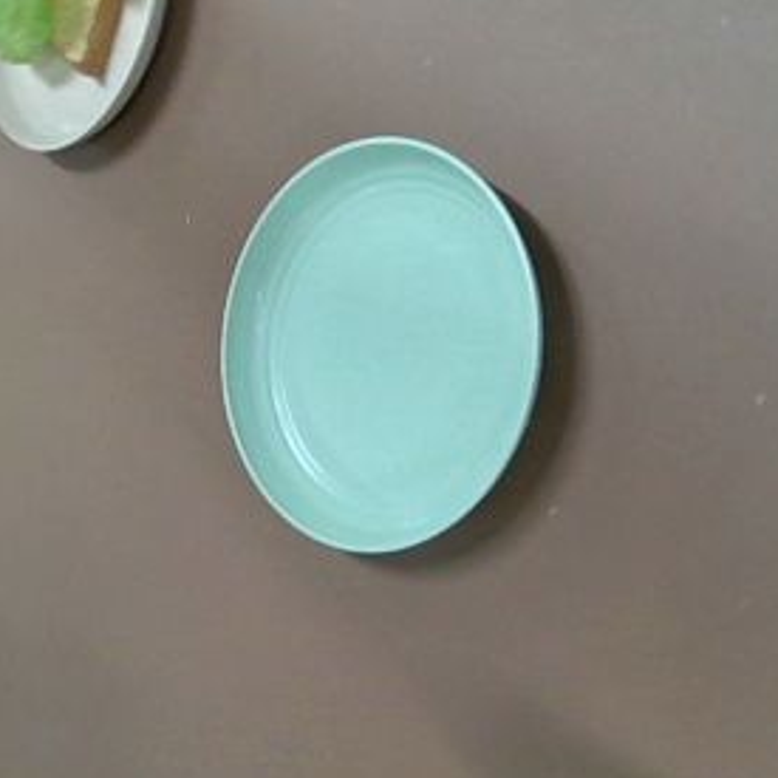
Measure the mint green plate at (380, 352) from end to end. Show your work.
Real span ~ 19.6 cm
Opposite edges: (381, 140), (381, 550)
Apparent span = 550 - 140 = 410 px
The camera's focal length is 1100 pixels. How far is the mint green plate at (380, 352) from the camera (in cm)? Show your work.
Distance from the camera = focal length * real span / apparent span = 1100 * 19.6 / 410 = 52.6 cm
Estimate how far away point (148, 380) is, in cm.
68.0
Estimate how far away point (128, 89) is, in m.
0.667
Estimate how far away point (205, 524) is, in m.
0.645
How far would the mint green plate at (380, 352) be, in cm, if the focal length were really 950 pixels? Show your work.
Distance from the camera = focal length * real span / apparent span = 950 * 19.6 / 410 = 45.4 cm
